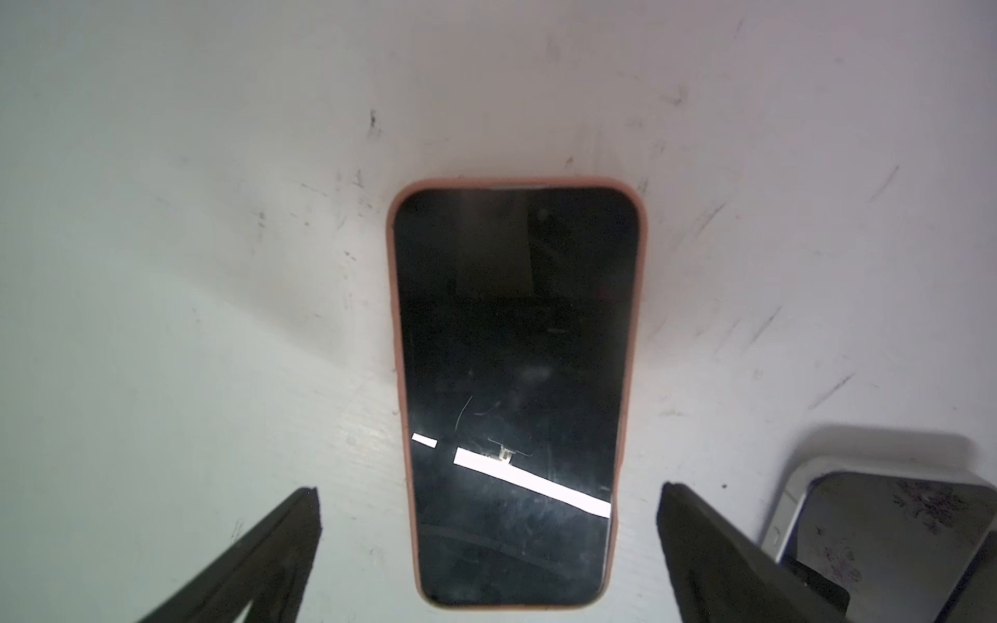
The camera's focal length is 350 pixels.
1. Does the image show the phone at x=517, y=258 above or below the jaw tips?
Above.
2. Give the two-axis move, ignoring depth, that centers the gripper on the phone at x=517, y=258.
Right: 0.7 cm, up: 5.4 cm.
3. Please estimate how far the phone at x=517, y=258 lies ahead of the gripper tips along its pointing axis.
Approx. 3.4 cm.
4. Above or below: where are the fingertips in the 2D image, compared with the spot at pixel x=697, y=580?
Above.
